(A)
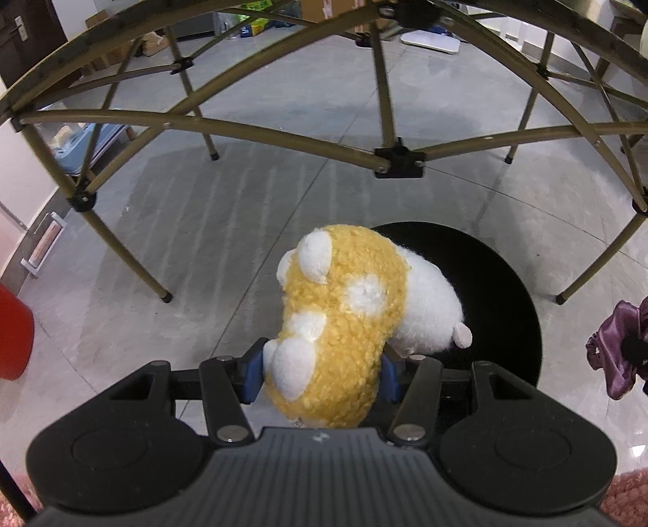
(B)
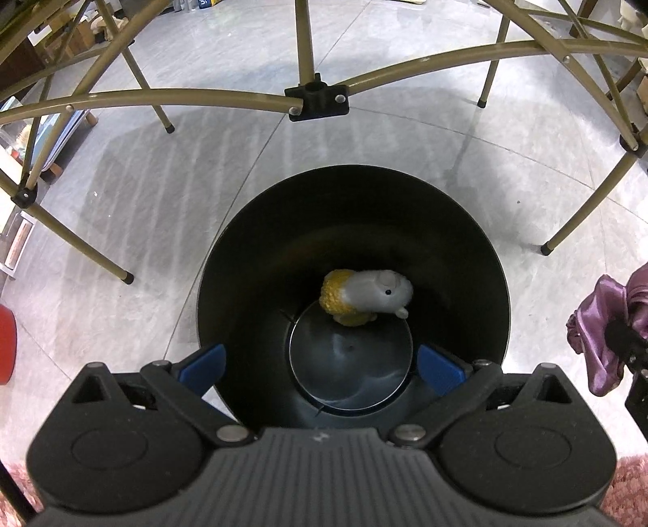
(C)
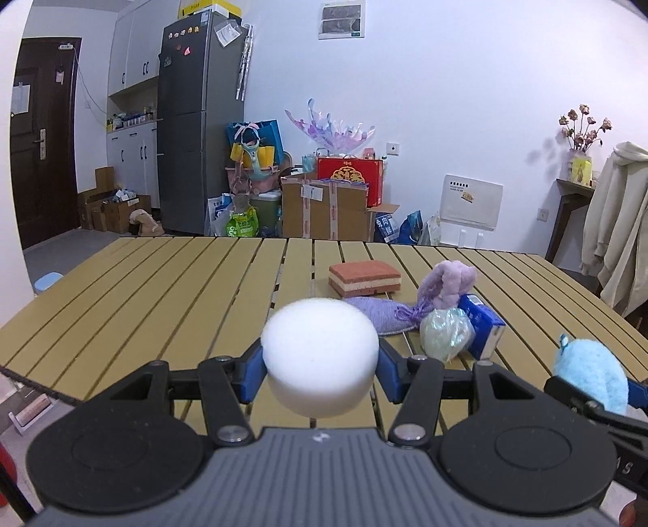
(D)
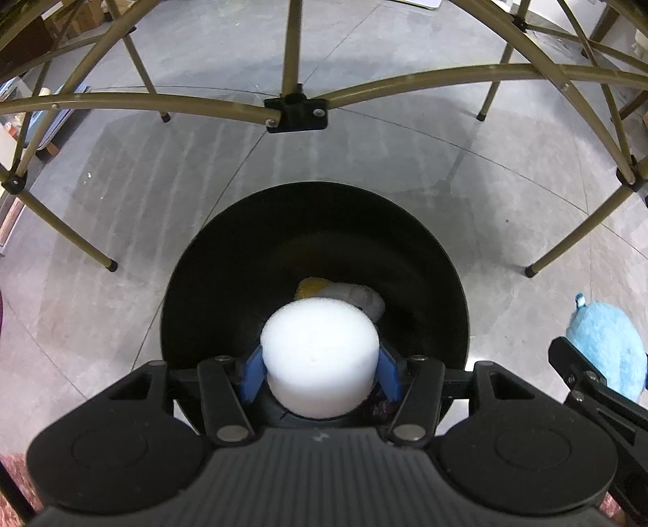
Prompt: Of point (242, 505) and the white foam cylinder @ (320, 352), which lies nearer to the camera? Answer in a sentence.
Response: The nearer one is point (242, 505).

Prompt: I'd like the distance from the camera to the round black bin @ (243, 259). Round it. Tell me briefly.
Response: 28 centimetres or so.

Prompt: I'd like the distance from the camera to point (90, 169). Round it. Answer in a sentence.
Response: It's 63 centimetres away.

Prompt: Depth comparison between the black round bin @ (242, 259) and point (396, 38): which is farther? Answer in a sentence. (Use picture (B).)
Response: Point (396, 38) is more distant.

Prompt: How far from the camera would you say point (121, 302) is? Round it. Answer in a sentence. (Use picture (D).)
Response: It's roughly 49 centimetres from the lens.

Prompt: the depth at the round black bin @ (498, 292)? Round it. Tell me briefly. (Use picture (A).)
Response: 27 centimetres from the camera.

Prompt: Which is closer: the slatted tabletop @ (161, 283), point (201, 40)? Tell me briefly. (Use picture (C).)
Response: The slatted tabletop @ (161, 283), I think.

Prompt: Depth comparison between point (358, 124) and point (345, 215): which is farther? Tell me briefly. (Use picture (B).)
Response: point (358, 124)

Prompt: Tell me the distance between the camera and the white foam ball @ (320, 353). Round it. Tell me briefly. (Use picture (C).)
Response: Around 12 centimetres.

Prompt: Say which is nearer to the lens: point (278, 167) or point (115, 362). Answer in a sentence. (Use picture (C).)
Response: Point (115, 362) is nearer the lens.

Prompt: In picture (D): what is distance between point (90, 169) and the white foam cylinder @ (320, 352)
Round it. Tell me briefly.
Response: 89 centimetres

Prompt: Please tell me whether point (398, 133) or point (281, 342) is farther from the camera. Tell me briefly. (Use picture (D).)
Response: Point (398, 133).

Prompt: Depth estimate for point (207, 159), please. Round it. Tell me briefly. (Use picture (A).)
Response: About 78 centimetres from the camera.

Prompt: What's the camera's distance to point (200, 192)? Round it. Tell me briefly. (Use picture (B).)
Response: 59 centimetres from the camera.

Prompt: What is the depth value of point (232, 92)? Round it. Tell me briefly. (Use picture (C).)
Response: 205 centimetres or so.

